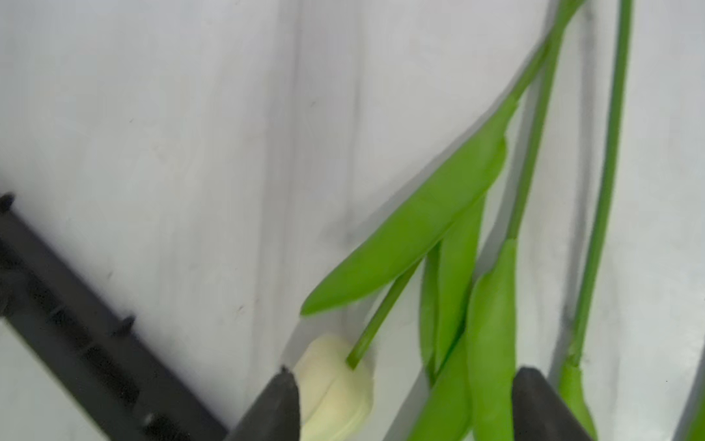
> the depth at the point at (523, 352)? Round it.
~18 centimeters
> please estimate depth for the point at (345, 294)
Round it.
~18 centimeters
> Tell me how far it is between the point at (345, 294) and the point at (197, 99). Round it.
~13 centimeters
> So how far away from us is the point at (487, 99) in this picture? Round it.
~18 centimeters
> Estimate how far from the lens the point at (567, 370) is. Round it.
~17 centimeters
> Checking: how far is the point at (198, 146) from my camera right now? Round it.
~23 centimeters
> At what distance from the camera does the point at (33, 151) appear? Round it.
~27 centimeters
